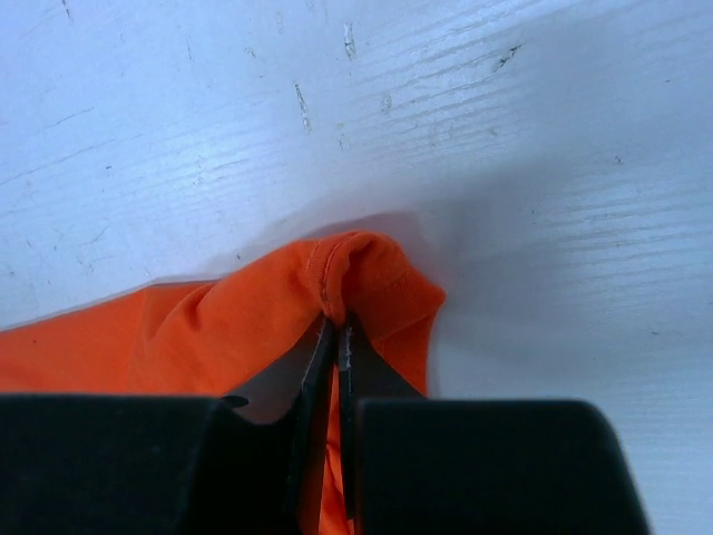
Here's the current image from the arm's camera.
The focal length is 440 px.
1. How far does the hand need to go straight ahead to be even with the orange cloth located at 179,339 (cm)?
1.4 cm.
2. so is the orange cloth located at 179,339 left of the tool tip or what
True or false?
True.
